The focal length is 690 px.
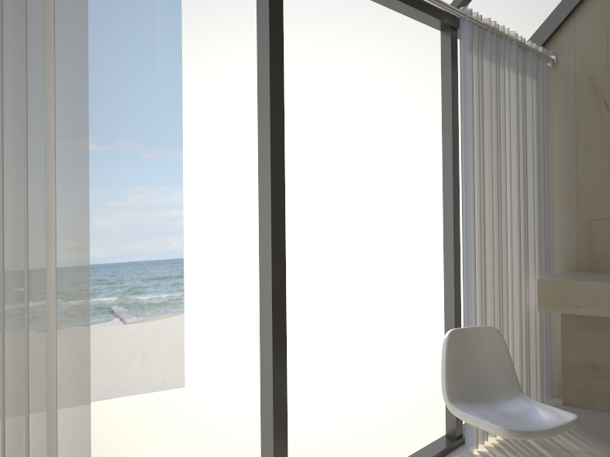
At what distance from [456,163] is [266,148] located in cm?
142

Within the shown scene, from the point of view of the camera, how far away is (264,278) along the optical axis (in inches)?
90.1

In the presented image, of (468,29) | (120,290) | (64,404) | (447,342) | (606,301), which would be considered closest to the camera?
(64,404)

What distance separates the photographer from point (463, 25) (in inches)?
125

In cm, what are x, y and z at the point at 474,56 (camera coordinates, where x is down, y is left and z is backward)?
(-82, -81, -327)

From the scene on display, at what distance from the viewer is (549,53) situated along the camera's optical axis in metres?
4.10

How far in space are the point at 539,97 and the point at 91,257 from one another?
1020 centimetres

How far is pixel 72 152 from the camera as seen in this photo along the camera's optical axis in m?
1.53

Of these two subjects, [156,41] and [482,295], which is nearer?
[482,295]

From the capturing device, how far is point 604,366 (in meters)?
3.92

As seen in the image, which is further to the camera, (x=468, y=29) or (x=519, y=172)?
(x=519, y=172)

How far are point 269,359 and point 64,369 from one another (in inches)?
33.7

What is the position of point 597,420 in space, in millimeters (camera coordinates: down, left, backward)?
(1041, -1593, -3796)

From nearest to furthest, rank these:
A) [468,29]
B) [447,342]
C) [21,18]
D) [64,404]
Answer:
[21,18], [64,404], [447,342], [468,29]

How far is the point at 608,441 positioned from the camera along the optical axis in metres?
3.46

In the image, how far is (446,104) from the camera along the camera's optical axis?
3362 millimetres

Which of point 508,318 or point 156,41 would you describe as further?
point 156,41

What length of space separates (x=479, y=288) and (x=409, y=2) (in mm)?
1368

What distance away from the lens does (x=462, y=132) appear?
3.20 m

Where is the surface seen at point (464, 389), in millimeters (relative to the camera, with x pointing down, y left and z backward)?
(636, -632, -2754)

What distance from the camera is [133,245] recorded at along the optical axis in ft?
42.9

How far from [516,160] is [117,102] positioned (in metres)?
10.5

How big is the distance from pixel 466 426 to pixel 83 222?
2.31 meters
